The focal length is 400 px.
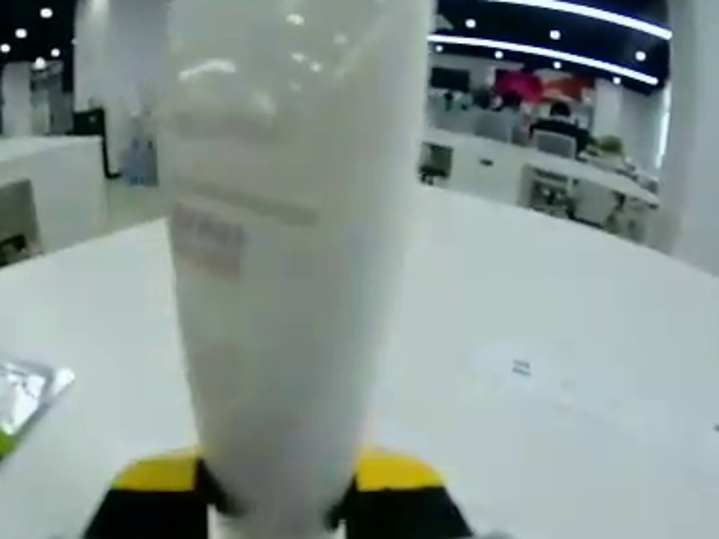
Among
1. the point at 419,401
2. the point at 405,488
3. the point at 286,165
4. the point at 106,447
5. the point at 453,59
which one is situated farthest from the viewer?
the point at 453,59

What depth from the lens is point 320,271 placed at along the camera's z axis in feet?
0.17

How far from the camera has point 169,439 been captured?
17.8 cm

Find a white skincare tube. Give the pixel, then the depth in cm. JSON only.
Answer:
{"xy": [286, 224], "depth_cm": 5.0}

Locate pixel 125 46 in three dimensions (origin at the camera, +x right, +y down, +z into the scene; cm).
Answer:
(-234.8, -244.8, 319.5)

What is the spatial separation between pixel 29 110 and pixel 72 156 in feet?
12.20

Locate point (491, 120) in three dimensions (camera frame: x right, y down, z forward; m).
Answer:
(1.333, -1.431, 3.544)

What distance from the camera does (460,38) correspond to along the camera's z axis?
15.213ft

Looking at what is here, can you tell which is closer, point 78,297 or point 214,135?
point 214,135

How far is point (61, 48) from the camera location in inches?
131.77

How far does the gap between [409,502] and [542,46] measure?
225.25 inches

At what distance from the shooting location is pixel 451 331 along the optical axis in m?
0.32

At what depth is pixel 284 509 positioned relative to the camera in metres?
0.08

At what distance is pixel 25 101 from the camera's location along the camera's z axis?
3329mm

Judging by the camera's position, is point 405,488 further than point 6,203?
No

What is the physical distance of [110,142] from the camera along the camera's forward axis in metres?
3.44

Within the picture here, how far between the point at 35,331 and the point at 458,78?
5537mm

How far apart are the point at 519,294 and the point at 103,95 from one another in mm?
4354
